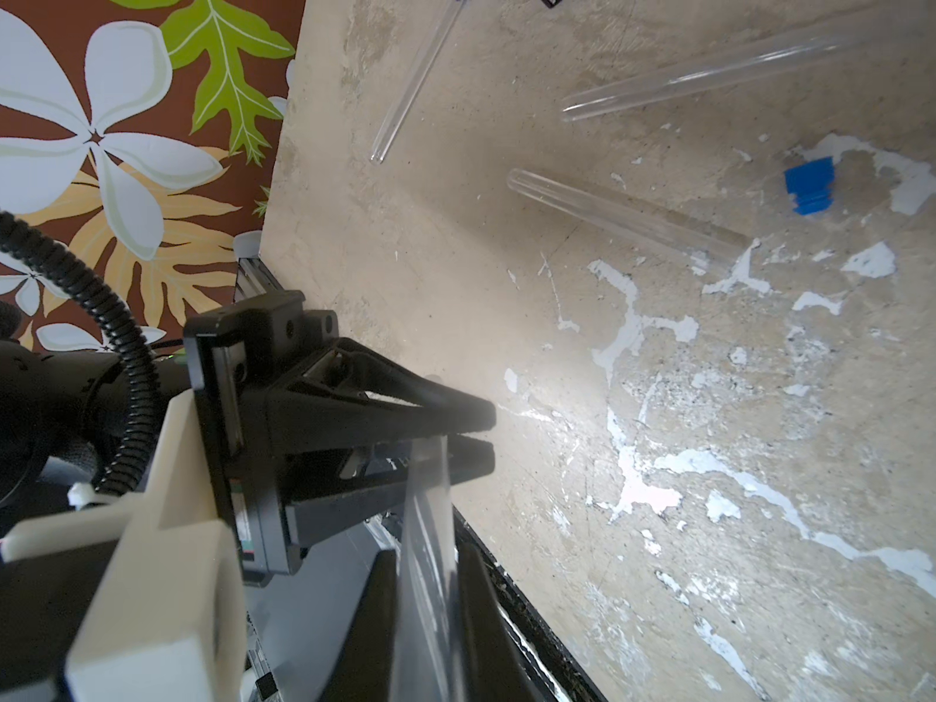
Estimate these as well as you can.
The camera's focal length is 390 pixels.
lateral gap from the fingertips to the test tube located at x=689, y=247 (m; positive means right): 0.144
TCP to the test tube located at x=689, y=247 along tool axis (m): 0.152
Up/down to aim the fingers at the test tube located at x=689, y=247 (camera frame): up
